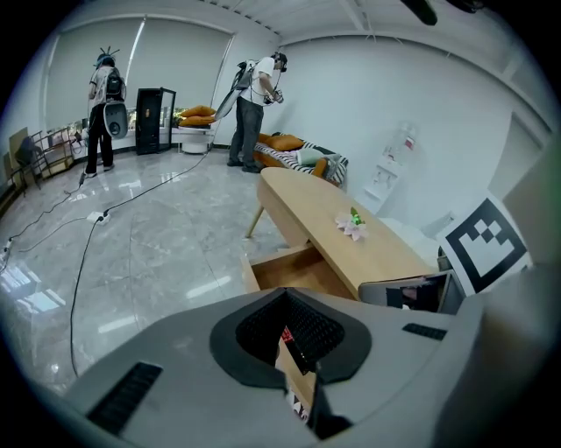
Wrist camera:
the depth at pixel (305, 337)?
Approx. 7.5 centimeters

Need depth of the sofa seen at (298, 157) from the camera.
Approx. 140.1 centimeters

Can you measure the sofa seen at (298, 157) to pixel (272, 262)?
Approx. 140.7 centimeters

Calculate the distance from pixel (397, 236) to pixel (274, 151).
Approx. 167.7 centimeters

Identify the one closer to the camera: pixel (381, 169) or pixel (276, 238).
Pixel (276, 238)

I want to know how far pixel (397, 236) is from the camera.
Approx. 48.7 centimeters

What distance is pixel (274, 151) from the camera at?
Approx. 164.7 centimeters

